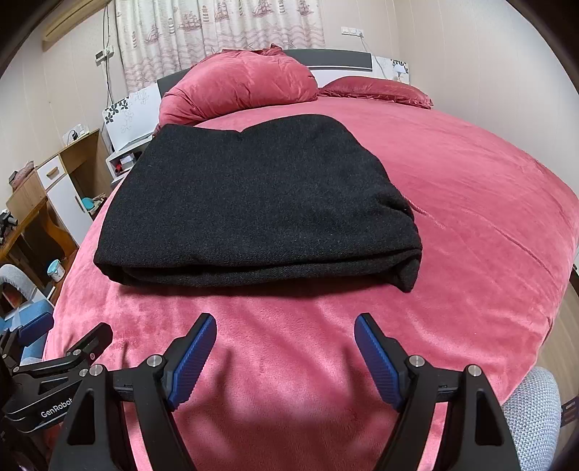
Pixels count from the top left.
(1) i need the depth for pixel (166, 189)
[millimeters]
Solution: 217 mm.
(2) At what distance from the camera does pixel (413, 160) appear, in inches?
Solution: 13.7 in.
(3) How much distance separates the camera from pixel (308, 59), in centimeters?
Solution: 136.9 cm.
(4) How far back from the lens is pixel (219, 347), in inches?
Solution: 6.4 in.
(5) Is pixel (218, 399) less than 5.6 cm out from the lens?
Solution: No.
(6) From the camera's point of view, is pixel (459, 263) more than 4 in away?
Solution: Yes.
